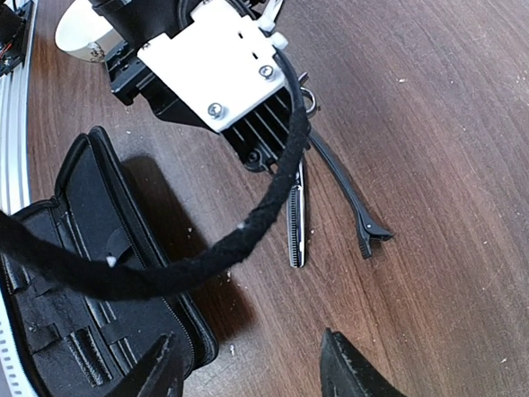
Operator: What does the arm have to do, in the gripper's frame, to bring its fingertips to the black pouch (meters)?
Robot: Left: 0.152 metres, then down: 0.134 metres, then forward: 0.084 metres
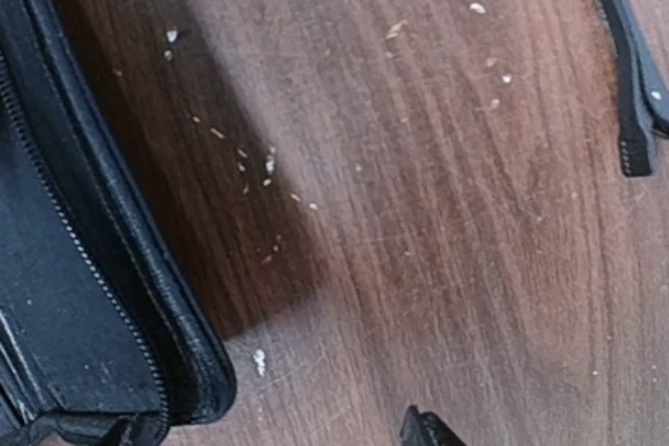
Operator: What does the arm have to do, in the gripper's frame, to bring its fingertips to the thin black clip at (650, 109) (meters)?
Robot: Right: 0.102 metres, then up: 0.056 metres, then forward: 0.047 metres
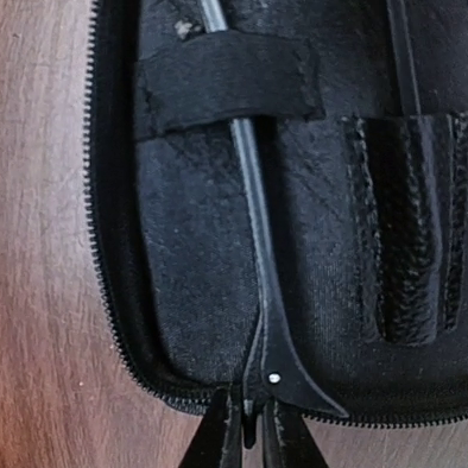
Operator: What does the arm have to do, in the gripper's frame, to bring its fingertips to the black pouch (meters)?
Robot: Right: 0.019 metres, then up: 0.055 metres, then forward: 0.019 metres
